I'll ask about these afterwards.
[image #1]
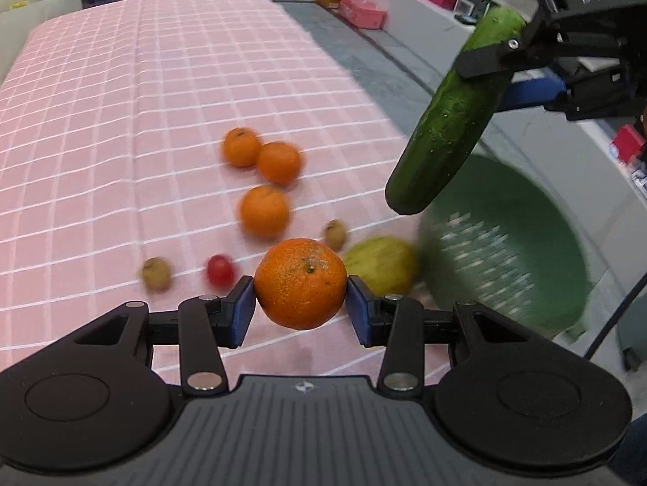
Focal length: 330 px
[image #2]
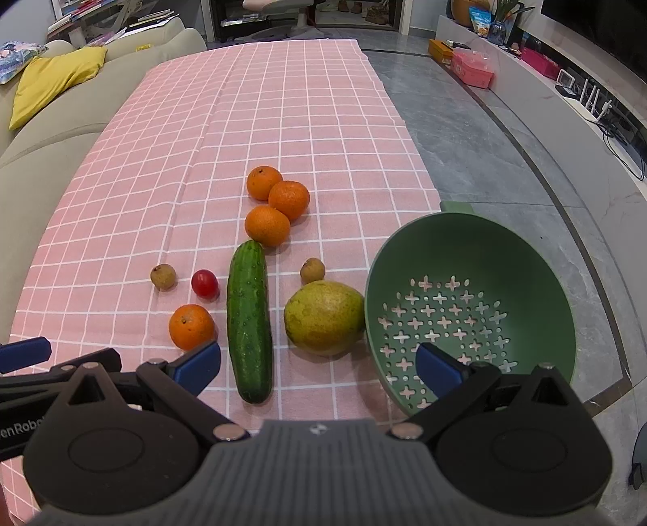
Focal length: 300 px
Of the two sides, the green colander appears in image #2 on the right.
